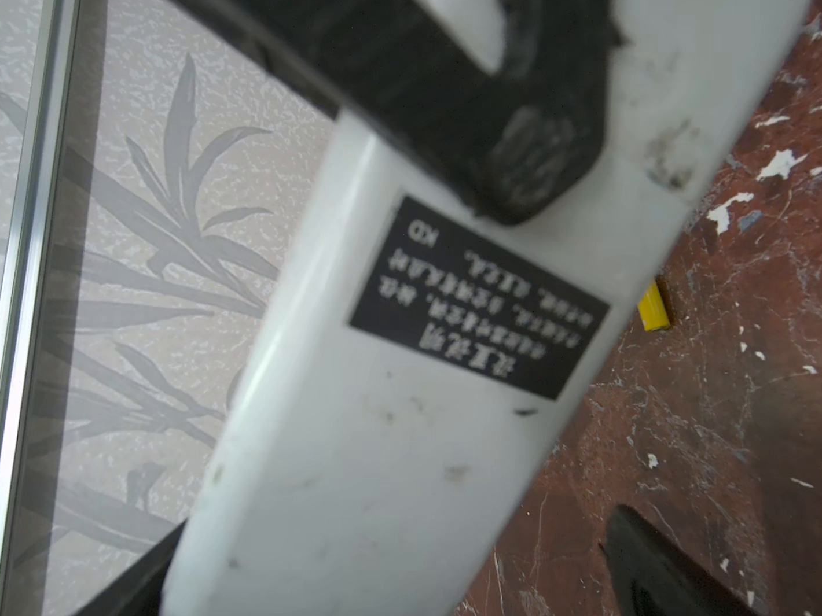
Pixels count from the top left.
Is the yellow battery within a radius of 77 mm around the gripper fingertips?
No.
